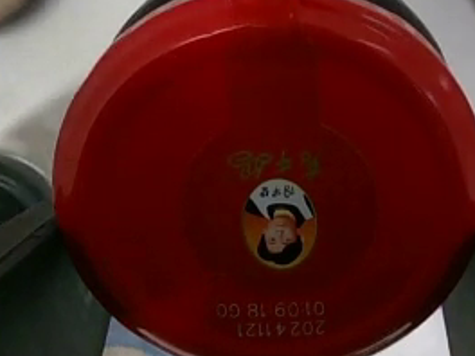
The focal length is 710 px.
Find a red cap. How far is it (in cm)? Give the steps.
Location: (272, 157)
Endpoints: (97, 66), (447, 290)
Span in the image = sqrt((447 - 97)^2 + (290 - 66)^2) = 416 px
Real span: about 6.3 cm
Distance = focal length * real span / span in the image = 710 * 6.3 / 416 = 10.8 cm
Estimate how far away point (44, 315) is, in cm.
10.1
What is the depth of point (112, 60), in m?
0.102
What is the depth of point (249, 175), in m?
0.103
